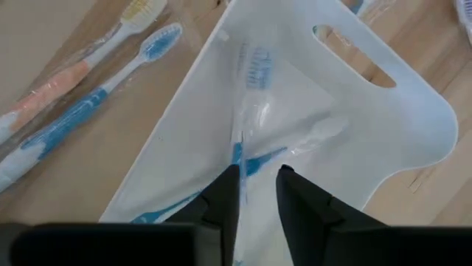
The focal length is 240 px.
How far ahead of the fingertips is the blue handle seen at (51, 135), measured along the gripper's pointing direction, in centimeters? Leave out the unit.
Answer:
4.9
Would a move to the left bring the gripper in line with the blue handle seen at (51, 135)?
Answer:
Yep
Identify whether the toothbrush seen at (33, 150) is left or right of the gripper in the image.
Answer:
left
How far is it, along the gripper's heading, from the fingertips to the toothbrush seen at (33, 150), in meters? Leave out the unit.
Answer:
0.045
